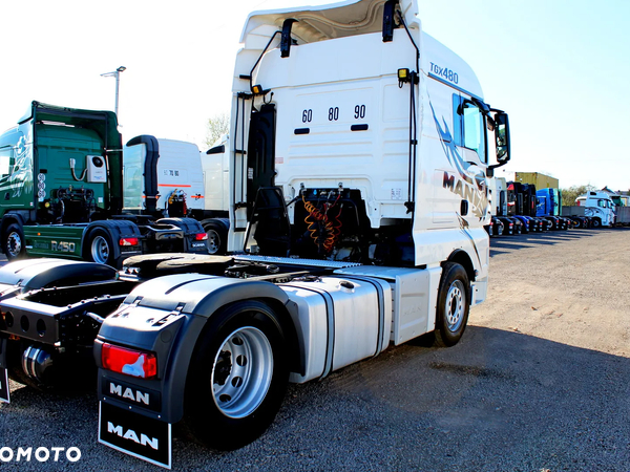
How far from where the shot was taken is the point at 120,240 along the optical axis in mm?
9116

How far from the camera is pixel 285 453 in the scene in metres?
3.05

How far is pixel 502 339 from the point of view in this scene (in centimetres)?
605

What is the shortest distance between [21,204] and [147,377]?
34.8 feet

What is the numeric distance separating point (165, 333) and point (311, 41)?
192 inches

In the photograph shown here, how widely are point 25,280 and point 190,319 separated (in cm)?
182

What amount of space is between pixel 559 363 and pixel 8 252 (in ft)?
39.1

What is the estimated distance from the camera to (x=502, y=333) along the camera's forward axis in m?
6.38

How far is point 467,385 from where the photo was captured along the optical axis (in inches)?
173

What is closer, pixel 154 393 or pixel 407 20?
pixel 154 393

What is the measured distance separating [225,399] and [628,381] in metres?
3.61

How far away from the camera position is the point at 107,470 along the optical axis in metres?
2.79

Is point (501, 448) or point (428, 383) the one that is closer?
point (501, 448)

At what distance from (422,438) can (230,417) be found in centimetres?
124

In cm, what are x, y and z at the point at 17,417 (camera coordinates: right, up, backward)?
(-199, -122, -345)

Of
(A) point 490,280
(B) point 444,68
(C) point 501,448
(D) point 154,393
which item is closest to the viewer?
(D) point 154,393

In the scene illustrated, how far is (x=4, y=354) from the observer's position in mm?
3378

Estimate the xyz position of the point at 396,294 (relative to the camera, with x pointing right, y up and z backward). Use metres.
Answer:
(0.70, -0.50, -4.45)

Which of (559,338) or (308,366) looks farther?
(559,338)

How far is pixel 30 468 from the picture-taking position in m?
2.80

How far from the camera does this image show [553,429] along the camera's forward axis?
11.6 feet

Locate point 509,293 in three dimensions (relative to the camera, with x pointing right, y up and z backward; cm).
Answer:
(355, -104, -947)

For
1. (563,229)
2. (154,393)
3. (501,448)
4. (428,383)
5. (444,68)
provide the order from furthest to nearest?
(563,229), (444,68), (428,383), (501,448), (154,393)
